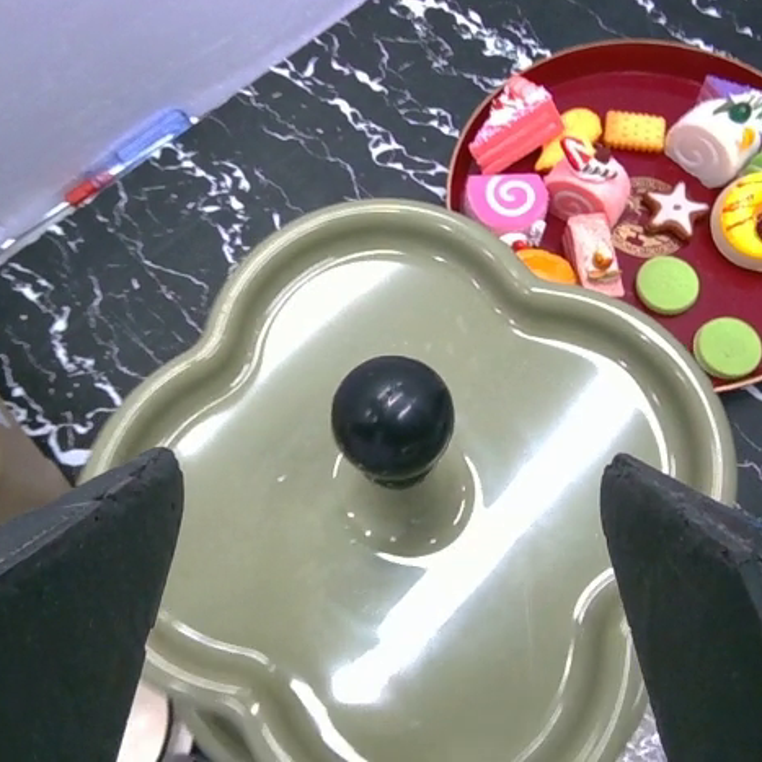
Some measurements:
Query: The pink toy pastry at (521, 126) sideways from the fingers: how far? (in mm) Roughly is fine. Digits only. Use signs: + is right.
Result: +93
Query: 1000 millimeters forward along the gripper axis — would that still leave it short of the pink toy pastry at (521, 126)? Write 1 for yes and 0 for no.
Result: 0
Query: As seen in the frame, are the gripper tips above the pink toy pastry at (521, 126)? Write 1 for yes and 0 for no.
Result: 0
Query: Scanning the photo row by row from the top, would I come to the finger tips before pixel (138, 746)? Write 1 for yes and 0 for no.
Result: 1
